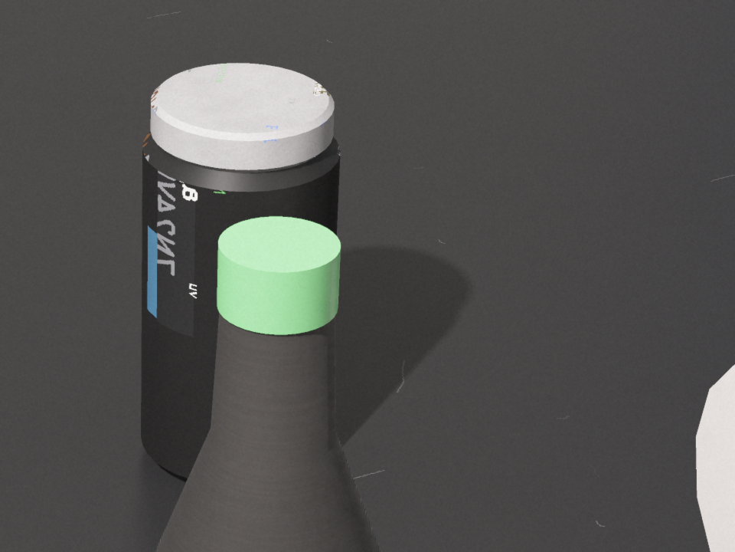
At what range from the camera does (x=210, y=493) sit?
66.0 cm

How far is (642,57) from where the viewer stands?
135.5cm

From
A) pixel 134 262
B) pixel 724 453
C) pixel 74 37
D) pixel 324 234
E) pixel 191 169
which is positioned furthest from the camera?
pixel 74 37

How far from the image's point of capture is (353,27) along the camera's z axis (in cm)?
137.4

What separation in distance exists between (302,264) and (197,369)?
31.6 centimetres

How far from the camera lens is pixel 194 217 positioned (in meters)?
0.915

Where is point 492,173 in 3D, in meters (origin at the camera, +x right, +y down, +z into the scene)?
(0.058, -0.048, 1.223)

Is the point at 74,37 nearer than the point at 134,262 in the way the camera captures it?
No

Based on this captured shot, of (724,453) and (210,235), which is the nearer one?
(724,453)

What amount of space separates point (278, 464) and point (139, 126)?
0.618 meters

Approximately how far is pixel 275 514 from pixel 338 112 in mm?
638

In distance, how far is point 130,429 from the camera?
3.299ft

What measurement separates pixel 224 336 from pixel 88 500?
1.079ft

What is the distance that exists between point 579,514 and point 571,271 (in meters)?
0.194

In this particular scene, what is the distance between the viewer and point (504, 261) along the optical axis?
1.145 metres

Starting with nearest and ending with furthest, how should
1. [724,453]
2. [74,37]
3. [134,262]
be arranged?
[724,453], [134,262], [74,37]

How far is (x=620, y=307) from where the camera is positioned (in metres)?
1.112

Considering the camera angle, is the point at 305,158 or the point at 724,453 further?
the point at 305,158

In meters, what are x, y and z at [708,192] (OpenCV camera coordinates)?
(0.158, -0.038, 1.215)

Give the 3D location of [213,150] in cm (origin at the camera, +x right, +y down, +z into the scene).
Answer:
(-5.3, -4.3, 90.4)

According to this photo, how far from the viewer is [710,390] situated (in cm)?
81.1

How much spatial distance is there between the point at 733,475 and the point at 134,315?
1.154ft

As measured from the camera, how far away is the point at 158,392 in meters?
0.959
